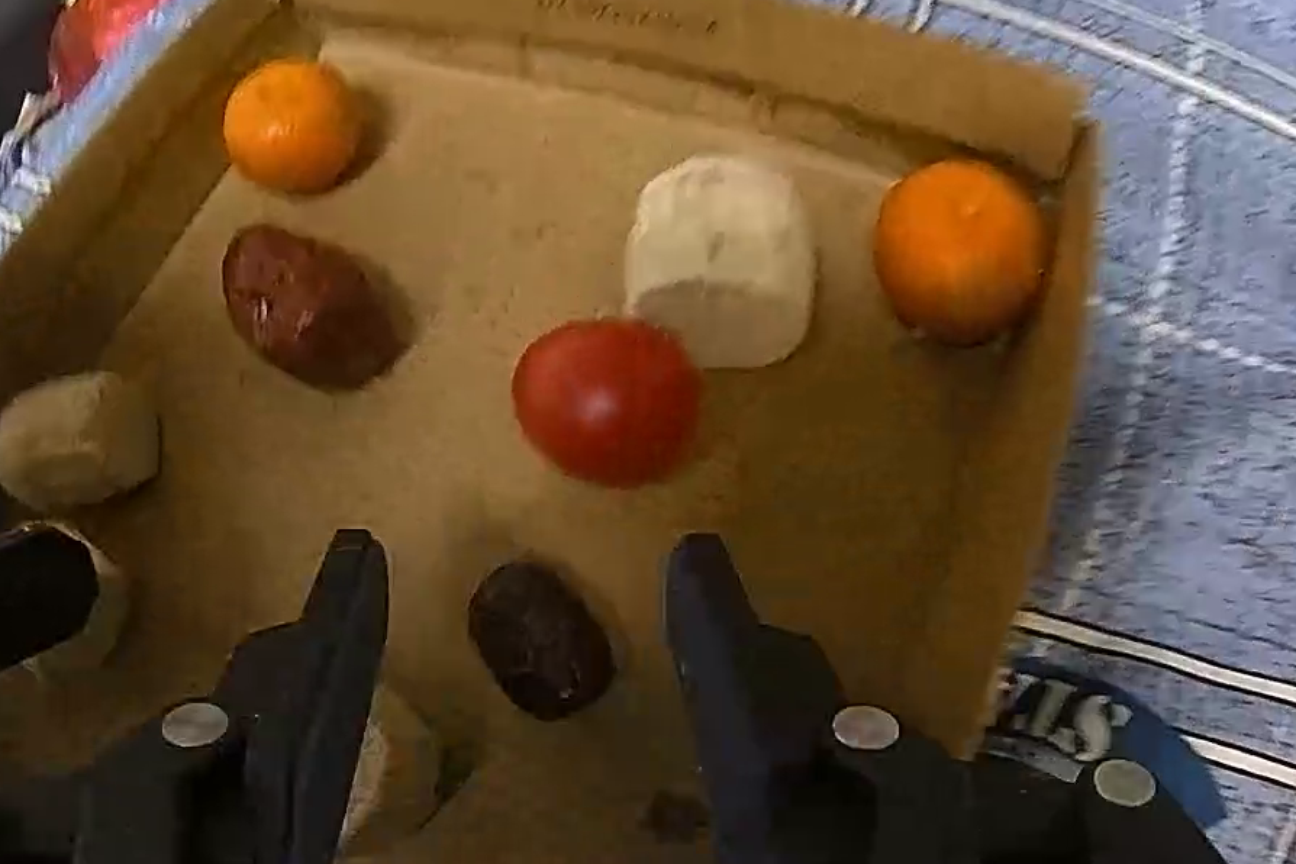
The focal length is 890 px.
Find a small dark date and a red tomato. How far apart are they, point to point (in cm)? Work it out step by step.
Small dark date: at (541, 635), depth ~ 13.9 cm
Red tomato: at (608, 405), depth ~ 14.1 cm
Gap across the image ~ 3.9 cm
Depth gap = 14.1 - 13.9 = 0.2 cm
Distance = sqrt(gap across the image**2 + depth gap**2) = sqrt(3.9**2 + 0.2**2) = 3.9 cm
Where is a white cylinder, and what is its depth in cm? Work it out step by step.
Position in the image: (721, 267)
Edges: (720, 154), (720, 368)
Size in pixels = 368 - 154 = 214 px
Physical size ~ 3.8 cm
Depth = focal length * physical size / size in pixels = 890 * 3.8 / 214 = 15.8 cm
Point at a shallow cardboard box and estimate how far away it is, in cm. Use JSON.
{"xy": [1040, 455], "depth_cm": 11.7}
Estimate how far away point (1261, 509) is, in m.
0.12
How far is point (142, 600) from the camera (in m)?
0.17
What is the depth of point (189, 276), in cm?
21.2
